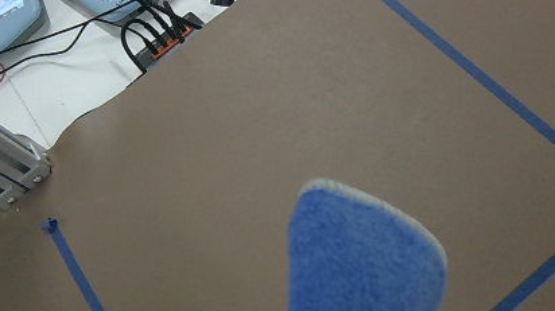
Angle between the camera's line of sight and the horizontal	62°
